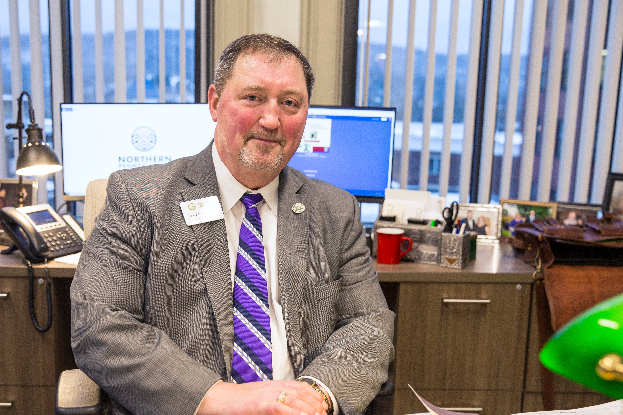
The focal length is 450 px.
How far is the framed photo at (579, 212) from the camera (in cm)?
214.3
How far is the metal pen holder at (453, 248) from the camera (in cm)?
167.2
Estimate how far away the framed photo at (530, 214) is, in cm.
219.3
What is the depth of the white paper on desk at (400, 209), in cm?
192.4
